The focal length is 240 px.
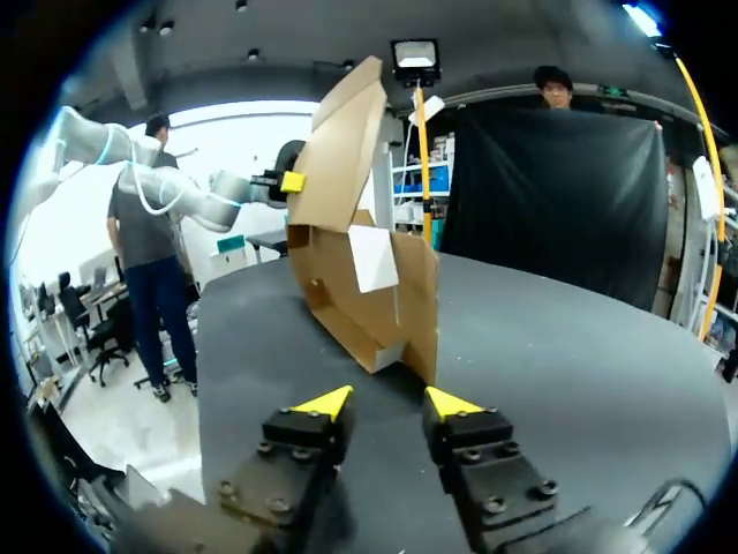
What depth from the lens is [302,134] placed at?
2.748 metres

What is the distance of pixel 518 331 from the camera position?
0.970 ft

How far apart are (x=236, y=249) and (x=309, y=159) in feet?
8.953

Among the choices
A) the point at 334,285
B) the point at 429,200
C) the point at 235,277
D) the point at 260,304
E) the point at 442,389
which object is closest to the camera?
the point at 442,389

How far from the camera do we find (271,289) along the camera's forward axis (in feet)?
1.676

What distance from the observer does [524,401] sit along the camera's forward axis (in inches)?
7.22

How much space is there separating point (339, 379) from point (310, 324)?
135 mm

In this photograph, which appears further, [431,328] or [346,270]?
[346,270]

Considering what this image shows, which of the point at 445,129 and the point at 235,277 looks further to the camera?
the point at 445,129

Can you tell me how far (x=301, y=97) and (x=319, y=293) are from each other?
11.002ft

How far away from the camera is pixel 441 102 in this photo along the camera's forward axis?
0.989 m

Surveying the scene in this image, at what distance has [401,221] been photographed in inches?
143.97

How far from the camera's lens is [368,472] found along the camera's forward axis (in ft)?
0.449

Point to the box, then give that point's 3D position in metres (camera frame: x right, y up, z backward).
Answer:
[359,266], at (-0.020, 0.023, -0.180)

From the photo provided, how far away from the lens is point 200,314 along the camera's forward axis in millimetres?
394

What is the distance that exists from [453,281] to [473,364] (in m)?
0.283

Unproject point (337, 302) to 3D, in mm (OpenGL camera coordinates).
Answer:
(-75, -11, -367)

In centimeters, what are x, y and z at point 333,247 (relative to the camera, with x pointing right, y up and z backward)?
(-7.0, 6.5, -31.4)
